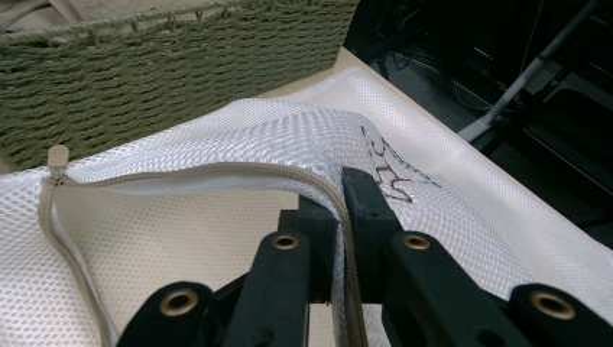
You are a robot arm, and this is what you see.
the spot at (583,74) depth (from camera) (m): 1.00
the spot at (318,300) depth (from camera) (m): 0.08
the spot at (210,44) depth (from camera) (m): 0.28
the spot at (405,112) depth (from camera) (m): 0.40
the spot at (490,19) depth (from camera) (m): 1.44
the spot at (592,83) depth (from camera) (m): 0.99
